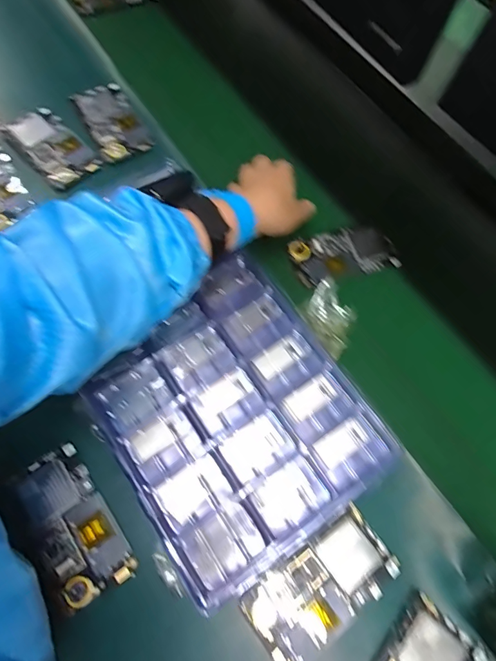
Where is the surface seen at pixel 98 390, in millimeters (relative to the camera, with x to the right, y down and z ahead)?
(-135, 54, 384)

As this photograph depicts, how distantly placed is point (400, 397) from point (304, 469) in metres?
0.210

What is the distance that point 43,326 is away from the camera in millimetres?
276

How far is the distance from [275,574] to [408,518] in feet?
0.405

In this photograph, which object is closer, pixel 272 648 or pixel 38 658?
pixel 38 658

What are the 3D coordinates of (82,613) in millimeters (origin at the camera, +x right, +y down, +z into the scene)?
(-131, 224, 338)

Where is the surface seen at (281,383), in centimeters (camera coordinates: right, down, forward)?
(3.1, 4.8, 39.1)

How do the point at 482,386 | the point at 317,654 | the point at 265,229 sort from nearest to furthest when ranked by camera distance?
the point at 317,654 < the point at 265,229 < the point at 482,386

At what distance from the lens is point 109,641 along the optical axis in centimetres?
33.8

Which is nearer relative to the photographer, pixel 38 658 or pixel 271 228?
pixel 38 658

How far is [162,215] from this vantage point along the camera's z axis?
1.074ft

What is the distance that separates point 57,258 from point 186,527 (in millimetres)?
227

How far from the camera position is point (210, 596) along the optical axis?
12.64 inches

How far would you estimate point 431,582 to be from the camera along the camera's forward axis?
35.1cm

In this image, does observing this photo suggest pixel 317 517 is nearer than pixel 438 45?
Yes

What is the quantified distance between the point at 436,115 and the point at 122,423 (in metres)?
0.535

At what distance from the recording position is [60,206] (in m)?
0.307

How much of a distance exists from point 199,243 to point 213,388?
0.419ft

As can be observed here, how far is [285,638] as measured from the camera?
335 mm

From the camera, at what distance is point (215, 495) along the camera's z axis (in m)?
0.349

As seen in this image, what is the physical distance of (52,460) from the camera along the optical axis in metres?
0.380

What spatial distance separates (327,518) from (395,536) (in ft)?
0.225

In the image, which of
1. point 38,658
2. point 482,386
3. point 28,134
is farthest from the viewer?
point 28,134
